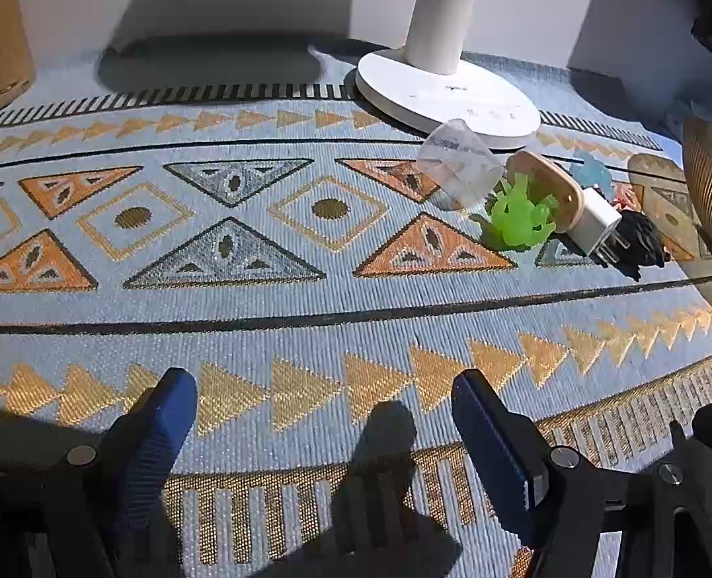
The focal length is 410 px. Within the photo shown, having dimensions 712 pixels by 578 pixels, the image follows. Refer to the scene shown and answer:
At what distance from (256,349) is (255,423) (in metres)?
0.03

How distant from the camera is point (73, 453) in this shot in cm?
6.6

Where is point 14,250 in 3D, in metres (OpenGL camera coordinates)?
(-0.170, 0.017, -0.150)

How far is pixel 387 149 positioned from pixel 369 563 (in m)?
0.22

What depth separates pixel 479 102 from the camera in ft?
0.93

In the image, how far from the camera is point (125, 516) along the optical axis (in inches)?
2.39

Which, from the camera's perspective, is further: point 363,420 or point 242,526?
point 363,420

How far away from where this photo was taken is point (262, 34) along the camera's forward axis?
12.69 inches

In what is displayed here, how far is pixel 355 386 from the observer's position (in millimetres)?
145

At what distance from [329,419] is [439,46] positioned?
29.8cm

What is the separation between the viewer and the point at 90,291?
0.481 ft

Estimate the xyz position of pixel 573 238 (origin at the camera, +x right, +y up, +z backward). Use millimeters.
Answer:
(131, 28, -217)

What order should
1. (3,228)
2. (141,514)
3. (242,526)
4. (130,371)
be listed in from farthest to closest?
(3,228)
(130,371)
(242,526)
(141,514)

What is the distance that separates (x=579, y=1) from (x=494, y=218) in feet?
1.17

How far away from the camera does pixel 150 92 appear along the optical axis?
25.7 centimetres

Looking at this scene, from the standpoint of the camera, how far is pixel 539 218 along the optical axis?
0.670 feet

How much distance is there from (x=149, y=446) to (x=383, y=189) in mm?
178

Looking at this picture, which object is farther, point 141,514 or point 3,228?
point 3,228

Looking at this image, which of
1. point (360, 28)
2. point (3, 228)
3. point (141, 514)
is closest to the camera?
point (141, 514)

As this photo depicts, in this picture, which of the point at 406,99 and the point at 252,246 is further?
the point at 406,99

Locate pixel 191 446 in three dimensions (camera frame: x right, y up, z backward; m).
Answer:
(-0.053, -0.053, -0.119)

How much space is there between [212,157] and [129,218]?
0.06m

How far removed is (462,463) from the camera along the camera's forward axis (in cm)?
13.2
